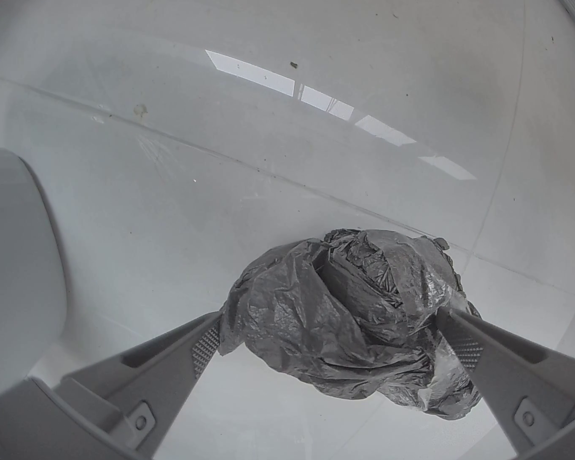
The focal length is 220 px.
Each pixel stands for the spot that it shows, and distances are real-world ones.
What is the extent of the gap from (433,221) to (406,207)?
0.028 metres

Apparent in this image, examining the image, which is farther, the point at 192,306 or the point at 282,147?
the point at 192,306

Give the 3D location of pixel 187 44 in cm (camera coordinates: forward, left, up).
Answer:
(10.2, 6.7, 11.0)

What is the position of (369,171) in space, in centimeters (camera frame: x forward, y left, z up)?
(12.6, -5.1, 3.6)

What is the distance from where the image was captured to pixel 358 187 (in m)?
0.129

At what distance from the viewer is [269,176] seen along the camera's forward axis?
126 millimetres

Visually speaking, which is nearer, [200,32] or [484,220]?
[200,32]

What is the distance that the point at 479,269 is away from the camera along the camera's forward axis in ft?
0.492

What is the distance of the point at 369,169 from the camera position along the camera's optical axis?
0.412 ft

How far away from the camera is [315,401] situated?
17.8 centimetres

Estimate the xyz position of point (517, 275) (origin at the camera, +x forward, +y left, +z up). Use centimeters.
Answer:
(15.6, -24.8, -6.0)

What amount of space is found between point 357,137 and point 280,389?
0.209 m

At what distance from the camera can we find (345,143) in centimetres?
12.1

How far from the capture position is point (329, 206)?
0.132 m

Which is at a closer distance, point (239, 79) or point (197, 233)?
point (239, 79)

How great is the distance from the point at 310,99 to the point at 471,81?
0.132 m

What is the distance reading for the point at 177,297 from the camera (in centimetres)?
14.7

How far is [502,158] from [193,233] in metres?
0.248

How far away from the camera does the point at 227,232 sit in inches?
5.30

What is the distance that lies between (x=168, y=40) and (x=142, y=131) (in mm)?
60

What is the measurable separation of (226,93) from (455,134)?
15.9 cm
